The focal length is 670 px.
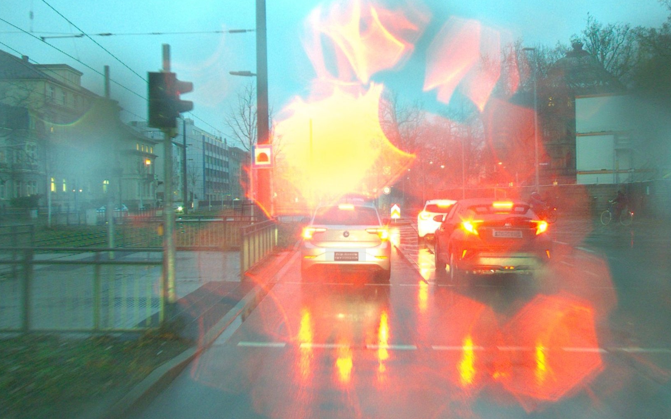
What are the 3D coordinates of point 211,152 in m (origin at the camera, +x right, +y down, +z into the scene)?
(-3.25, -1.44, 17.68)

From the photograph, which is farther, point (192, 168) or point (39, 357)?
point (192, 168)

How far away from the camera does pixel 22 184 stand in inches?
2996

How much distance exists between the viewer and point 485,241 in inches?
443

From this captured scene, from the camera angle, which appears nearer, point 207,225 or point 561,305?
point 561,305

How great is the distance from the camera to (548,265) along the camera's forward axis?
36.2 feet

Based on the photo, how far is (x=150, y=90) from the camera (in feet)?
30.7

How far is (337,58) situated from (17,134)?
68322mm

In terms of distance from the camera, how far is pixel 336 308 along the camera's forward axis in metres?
11.9

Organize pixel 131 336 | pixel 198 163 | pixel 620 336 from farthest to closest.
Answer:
1. pixel 198 163
2. pixel 620 336
3. pixel 131 336

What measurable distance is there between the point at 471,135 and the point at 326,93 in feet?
23.8

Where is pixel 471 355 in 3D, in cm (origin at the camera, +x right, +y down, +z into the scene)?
(226, 232, 1108)

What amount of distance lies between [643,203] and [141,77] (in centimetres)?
3457

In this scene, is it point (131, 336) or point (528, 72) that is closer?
point (131, 336)

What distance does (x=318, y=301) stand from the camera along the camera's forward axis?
1197cm

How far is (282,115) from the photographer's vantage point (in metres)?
17.9

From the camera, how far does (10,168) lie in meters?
75.2

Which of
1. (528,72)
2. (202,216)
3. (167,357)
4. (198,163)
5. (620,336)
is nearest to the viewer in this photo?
(167,357)

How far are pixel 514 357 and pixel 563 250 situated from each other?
1.91m

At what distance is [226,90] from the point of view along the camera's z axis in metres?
17.6

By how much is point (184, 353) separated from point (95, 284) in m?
1.41

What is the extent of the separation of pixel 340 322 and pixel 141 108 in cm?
497

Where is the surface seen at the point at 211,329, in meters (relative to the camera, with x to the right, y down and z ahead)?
(-1.42, 1.31, 7.75)
